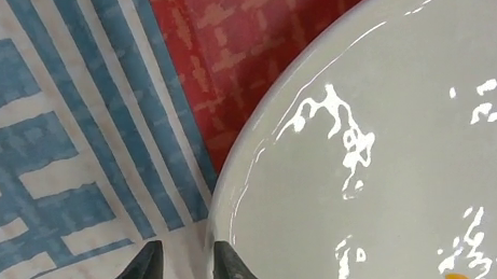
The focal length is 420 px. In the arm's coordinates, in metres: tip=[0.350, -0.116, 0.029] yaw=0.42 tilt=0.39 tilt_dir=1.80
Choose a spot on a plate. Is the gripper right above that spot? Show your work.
Plate: at (374, 189)
Where the gripper would land: (183, 223)
Gap right in the image ≈ 0.070 m
Gap up in the image ≈ 0.016 m
Image right, in the arm's axes = (cos(yaw), sin(yaw)) = (cos(0.42), sin(0.42)) = (0.913, 0.408)
Image up, in the arm's axes = (-sin(yaw), cos(yaw)) = (-0.408, 0.913)
Move = gap right × image right + gap up × image up = 0.070 × (0.913, 0.408) + 0.016 × (-0.408, 0.913) = (0.057, 0.043) m
New position = tip + move = (0.350, -0.116) + (0.057, 0.043) = (0.407, -0.073) m
Length of the move = √(0.057² + 0.043²) = 0.071 m
Lined up (within 0.02 m)? 0.071 ≥ 0.02, so no
